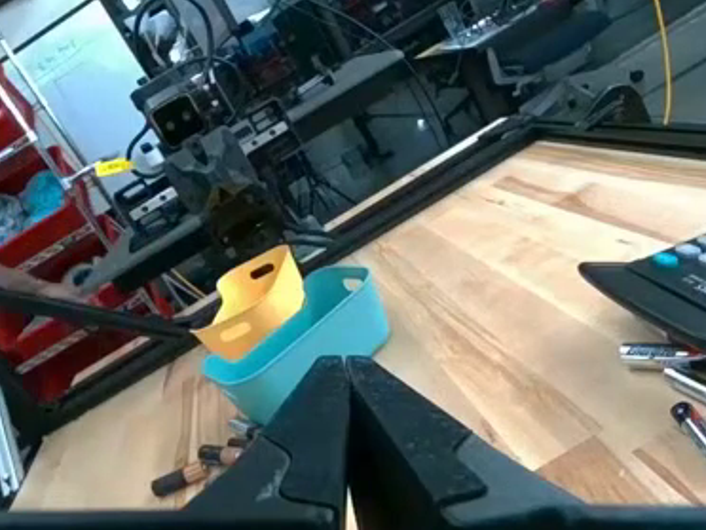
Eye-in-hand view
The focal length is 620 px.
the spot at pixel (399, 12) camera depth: 296.0 cm
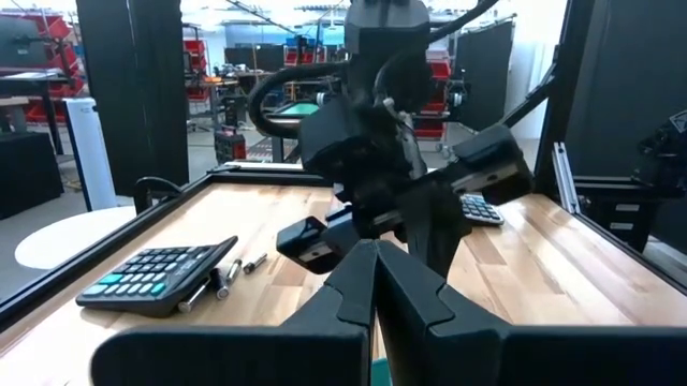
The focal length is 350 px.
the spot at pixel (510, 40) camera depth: 460.1 cm
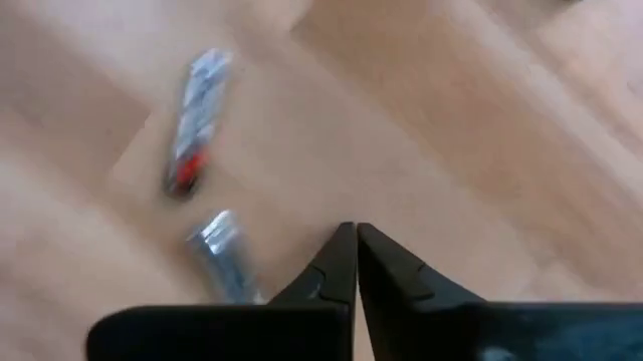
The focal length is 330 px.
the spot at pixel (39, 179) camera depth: 11.4 cm
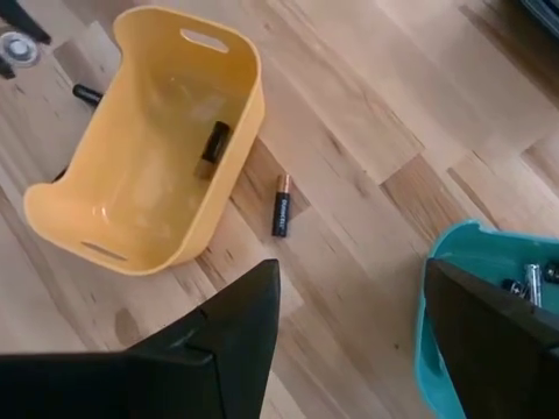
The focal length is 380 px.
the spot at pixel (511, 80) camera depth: 25.4 cm
